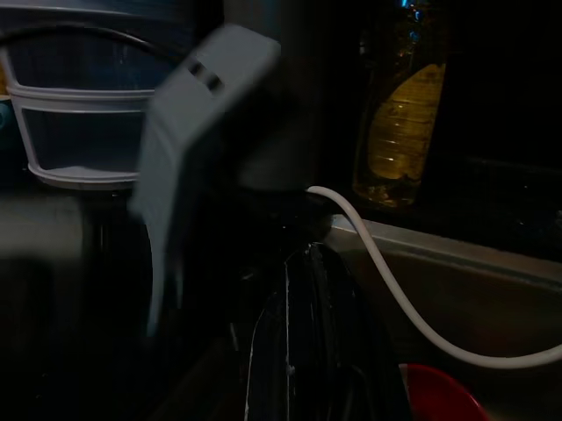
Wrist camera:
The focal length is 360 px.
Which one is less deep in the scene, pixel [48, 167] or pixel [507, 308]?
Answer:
pixel [507, 308]
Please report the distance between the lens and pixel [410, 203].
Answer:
42.6 centimetres
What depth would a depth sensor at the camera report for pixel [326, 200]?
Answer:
43.2 centimetres
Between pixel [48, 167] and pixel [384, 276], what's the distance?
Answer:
42.3 centimetres
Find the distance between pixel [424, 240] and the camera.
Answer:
39.1 centimetres
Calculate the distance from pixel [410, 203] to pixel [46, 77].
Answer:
45.6 centimetres
